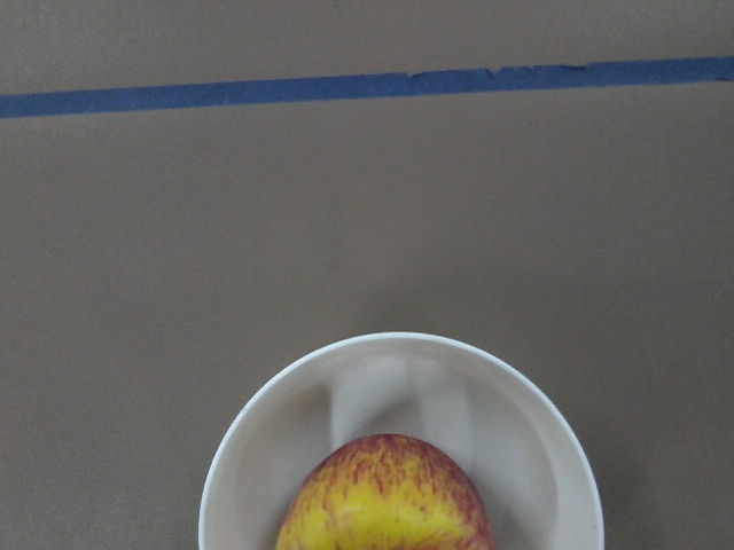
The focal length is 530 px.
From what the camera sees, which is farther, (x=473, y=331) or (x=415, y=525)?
(x=473, y=331)

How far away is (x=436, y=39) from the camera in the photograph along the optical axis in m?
0.211

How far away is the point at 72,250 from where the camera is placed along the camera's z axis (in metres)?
0.217

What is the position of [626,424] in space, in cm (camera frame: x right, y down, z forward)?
(9.6, 5.5, 19.8)

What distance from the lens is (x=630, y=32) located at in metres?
0.206

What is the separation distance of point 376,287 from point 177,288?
3.14 inches

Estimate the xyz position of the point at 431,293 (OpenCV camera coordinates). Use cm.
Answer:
(2.5, 0.6, 20.6)

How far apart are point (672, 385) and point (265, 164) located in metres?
0.177

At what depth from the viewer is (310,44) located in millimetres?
215

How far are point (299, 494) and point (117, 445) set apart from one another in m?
0.092

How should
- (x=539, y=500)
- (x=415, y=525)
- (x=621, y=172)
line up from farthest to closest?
(x=621, y=172)
(x=539, y=500)
(x=415, y=525)

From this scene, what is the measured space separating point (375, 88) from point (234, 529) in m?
0.168

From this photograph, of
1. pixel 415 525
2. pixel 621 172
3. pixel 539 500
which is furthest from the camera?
pixel 621 172

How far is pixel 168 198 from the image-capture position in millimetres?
216

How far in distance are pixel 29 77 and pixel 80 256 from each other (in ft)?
0.262

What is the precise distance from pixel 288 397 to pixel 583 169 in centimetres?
13.9

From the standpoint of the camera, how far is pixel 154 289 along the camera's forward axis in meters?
0.214

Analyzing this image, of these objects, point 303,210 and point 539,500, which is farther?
point 303,210

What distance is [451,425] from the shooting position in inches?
7.49

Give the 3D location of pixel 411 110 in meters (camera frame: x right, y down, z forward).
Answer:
(0.017, -0.066, 0.210)

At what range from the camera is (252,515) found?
18.0cm

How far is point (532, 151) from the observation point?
20.6 centimetres

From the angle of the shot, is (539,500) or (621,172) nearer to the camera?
(539,500)
